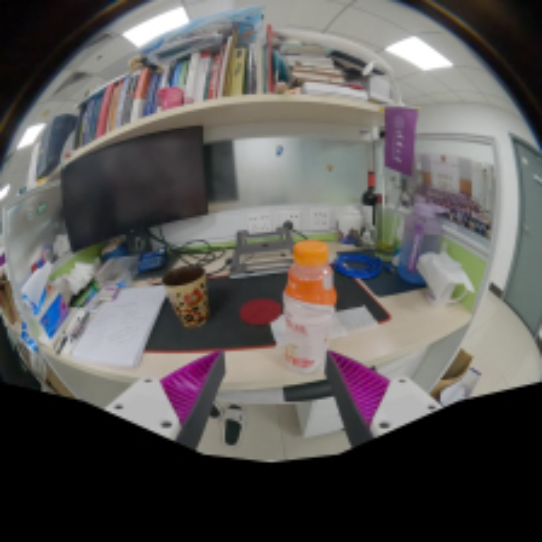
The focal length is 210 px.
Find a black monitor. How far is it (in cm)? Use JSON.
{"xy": [156, 180], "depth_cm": 54.7}
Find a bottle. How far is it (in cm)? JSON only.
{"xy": [308, 293], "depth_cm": 22.6}
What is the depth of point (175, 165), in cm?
55.4
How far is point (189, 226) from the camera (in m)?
0.73
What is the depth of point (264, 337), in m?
0.37
